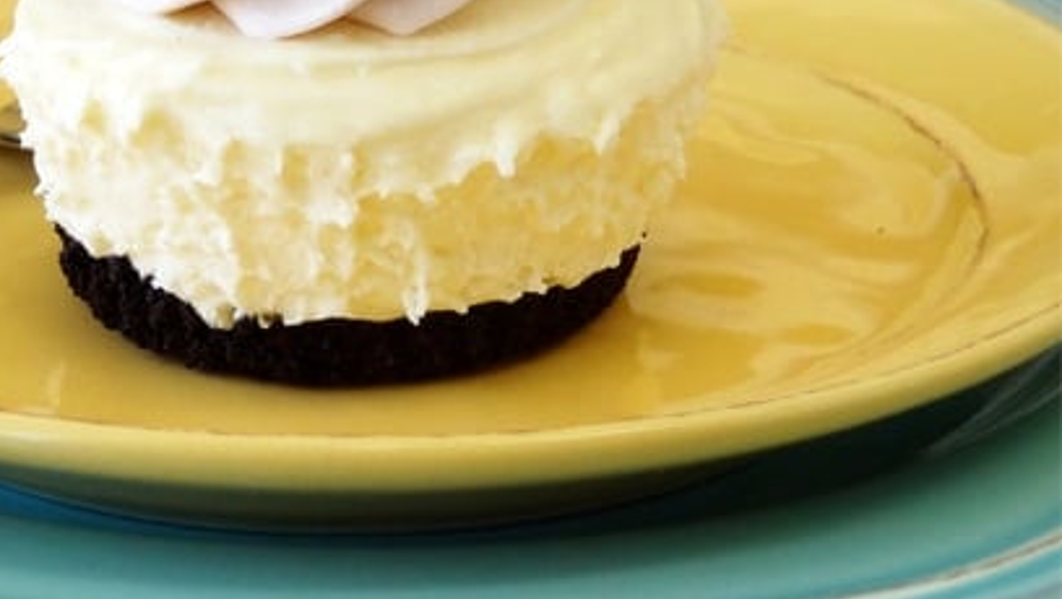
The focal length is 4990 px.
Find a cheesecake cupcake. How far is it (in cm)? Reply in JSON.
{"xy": [355, 35], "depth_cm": 47.0}
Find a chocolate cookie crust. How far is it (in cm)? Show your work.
Location: (339, 334)
Edge pixels: (79, 298), (605, 308)
Apparent size = √((605 - 79)² + (308 - 298)²) = 526 px
Actual size ≈ 5.0 cm
Distance = focal length × actual size / apparent size = 4990 × 5.0 / 526 = 47.4 cm
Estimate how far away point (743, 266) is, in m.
0.492
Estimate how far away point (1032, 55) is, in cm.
52.7
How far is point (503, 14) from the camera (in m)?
0.474
